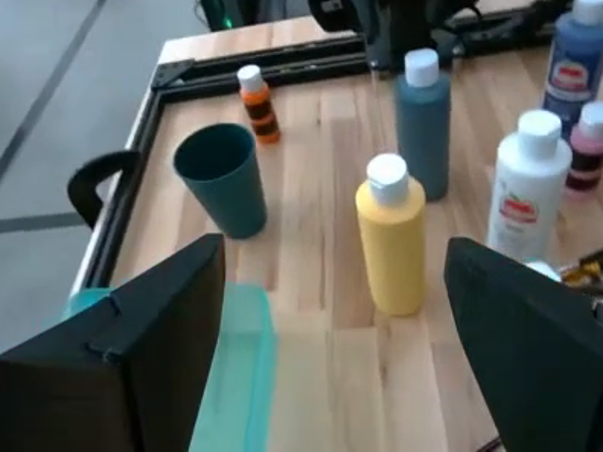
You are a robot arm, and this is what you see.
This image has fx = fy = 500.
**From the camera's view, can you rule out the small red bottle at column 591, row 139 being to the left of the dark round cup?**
yes

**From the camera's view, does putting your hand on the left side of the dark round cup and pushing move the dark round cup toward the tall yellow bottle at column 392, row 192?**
yes

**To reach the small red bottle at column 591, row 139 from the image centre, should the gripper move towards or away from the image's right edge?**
towards

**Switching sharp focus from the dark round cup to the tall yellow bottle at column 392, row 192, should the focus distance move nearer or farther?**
nearer

